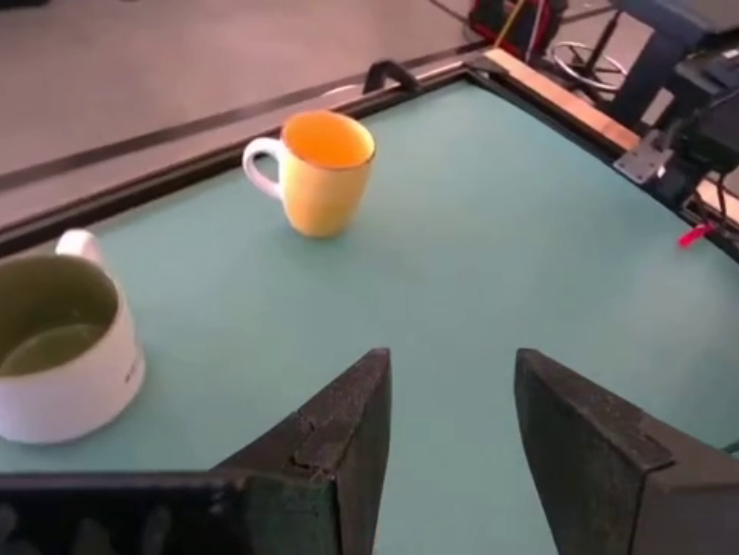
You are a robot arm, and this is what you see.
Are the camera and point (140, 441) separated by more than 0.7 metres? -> No.
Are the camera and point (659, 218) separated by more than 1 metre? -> No.
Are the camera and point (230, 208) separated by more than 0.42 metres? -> Yes.
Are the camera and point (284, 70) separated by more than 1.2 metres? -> Yes.
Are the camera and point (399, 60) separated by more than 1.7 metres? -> Yes.
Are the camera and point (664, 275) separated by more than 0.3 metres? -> Yes.
